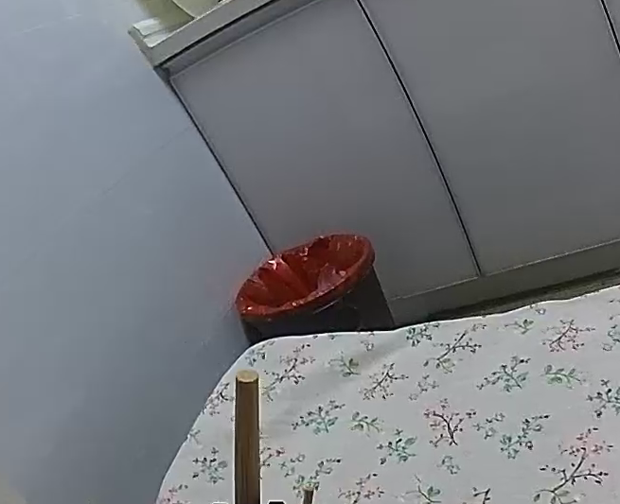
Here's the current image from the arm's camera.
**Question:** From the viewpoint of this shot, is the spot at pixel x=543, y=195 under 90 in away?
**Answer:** yes

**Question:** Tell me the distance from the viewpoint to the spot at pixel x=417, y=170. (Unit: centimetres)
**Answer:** approx. 108.0 cm

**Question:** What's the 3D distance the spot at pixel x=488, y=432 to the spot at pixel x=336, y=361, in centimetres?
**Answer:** approx. 21.5 cm

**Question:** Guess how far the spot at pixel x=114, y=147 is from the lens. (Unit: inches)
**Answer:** approx. 35.0 in

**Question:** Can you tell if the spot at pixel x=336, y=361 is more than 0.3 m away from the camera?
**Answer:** yes

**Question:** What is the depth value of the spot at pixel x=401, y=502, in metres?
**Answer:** approx. 0.450 m

